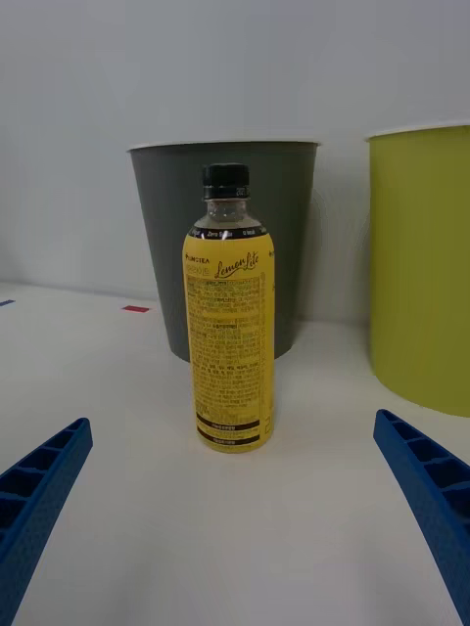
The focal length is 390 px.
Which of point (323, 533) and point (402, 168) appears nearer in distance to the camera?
point (323, 533)

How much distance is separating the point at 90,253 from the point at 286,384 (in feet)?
1.480

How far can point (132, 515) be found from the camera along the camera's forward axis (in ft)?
0.794

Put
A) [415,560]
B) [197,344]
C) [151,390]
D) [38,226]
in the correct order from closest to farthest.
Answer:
1. [415,560]
2. [197,344]
3. [151,390]
4. [38,226]

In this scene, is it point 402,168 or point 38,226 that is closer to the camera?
point 402,168

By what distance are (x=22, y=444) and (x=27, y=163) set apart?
528mm

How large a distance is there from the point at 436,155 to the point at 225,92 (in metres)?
0.309

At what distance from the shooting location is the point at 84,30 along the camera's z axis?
520 mm

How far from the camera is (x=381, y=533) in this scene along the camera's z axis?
22.5cm

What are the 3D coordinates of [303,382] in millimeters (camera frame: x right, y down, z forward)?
(70, 70, 389)

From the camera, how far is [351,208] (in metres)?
0.477

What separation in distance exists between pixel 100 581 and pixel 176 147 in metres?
0.314

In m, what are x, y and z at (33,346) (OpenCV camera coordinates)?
(-0.258, 0.042, 0.492)

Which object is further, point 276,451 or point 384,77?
point 384,77

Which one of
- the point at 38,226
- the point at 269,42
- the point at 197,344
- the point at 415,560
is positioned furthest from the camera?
the point at 38,226

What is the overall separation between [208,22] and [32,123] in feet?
1.103

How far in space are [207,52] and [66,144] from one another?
0.896 feet

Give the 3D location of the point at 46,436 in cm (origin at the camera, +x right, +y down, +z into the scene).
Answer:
(-15.7, 10.3, 32.0)

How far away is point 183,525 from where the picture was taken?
0.770 feet

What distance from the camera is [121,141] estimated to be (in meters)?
0.563

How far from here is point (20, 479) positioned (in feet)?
0.378

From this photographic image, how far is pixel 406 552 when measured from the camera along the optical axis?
8.40 inches

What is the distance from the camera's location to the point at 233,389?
269mm
